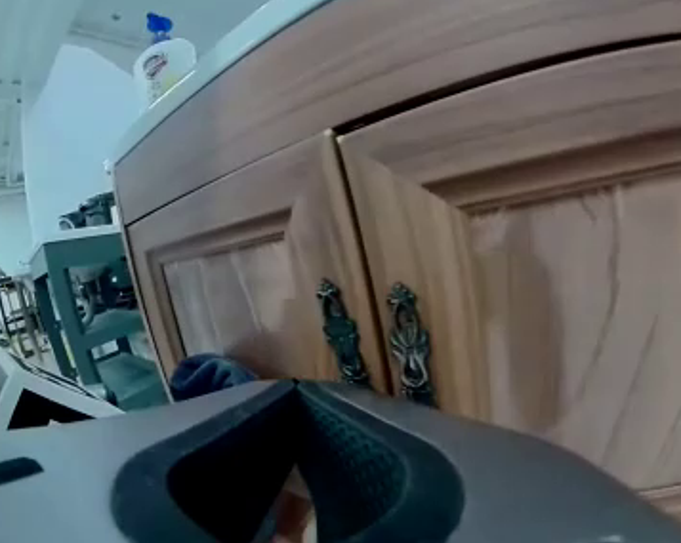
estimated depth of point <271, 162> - 16.2 centimeters
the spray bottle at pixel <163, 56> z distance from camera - 26.8 centimeters
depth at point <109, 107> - 262.8 centimeters
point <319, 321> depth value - 17.3 centimeters
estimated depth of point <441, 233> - 13.1 centimeters
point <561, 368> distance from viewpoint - 12.4 centimeters
